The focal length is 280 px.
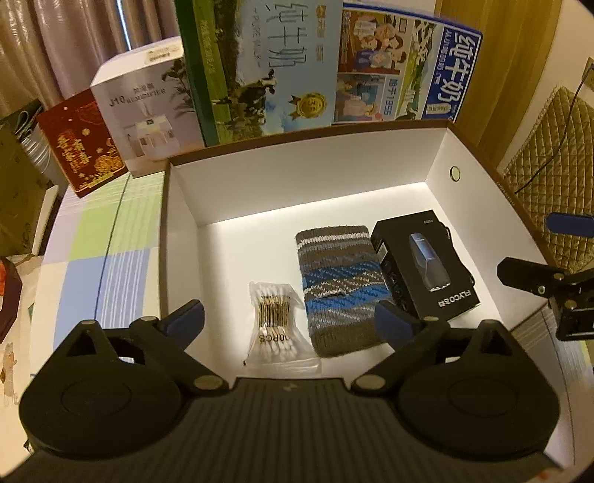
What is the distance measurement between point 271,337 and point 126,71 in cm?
35.6

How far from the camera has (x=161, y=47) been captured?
0.28 metres

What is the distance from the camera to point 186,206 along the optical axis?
297mm

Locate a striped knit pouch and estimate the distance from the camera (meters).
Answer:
[338, 282], 0.271 meters

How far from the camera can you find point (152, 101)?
301mm

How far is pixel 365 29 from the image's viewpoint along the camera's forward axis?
0.31 metres

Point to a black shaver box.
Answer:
(423, 268)

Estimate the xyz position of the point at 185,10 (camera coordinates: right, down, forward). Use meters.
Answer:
(-0.117, -0.250, 0.214)

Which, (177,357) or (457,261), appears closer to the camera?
(177,357)

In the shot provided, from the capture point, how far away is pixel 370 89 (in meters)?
0.40

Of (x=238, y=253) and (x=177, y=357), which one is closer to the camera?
(x=177, y=357)

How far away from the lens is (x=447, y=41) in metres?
0.32

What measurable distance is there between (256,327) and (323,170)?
0.19 metres

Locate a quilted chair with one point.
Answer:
(553, 167)

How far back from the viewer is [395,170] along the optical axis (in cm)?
34.4

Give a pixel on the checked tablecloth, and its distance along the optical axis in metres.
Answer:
(100,238), 0.332 metres

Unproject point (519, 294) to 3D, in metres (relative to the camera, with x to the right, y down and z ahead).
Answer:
(0.255, 0.066, 0.224)

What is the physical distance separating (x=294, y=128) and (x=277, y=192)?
0.462 ft

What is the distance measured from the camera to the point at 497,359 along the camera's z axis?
0.06m

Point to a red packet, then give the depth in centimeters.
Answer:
(80,145), 31.4 centimeters

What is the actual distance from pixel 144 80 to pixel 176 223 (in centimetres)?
20.1

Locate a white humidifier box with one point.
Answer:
(149,112)

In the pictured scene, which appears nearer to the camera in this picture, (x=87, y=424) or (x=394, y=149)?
(x=87, y=424)
